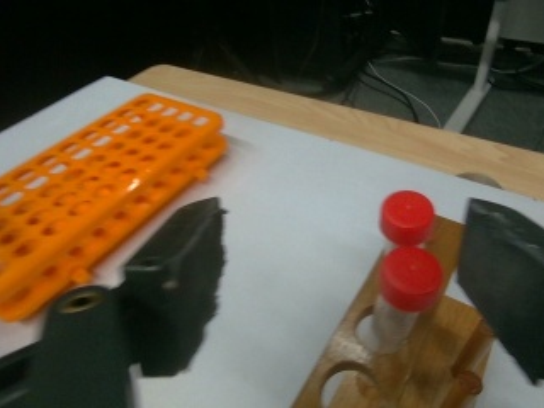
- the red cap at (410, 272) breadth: 20 mm.
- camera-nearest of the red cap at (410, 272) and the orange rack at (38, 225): The red cap.
